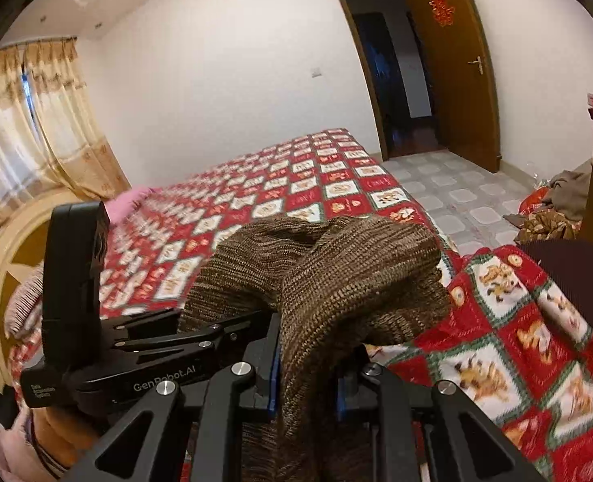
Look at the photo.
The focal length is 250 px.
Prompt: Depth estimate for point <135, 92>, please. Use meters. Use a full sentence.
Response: Point <135, 92> appears at a camera distance of 1.733 meters.

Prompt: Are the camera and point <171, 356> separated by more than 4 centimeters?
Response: yes

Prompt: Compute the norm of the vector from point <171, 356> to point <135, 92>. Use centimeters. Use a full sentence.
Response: A string stretched from point <171, 356> to point <135, 92> would measure 270.5 centimeters.

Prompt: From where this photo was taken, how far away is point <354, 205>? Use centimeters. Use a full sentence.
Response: The z-distance from the camera to point <354, 205> is 52.0 centimeters.

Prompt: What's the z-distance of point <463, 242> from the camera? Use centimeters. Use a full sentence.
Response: Looking through the camera, point <463, 242> is about 111.1 centimeters away.

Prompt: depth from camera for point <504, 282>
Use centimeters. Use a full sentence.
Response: Relative to the camera, point <504, 282> sits at a depth of 20.8 centimeters.

